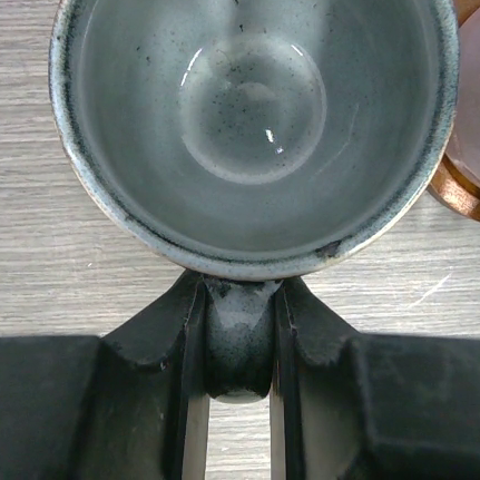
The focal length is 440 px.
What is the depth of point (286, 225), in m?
0.120
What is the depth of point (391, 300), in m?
0.204
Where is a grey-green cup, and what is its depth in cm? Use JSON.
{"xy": [255, 96], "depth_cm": 13.6}
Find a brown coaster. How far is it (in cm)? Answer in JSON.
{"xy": [450, 187], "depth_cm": 18.2}
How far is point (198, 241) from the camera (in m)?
0.106
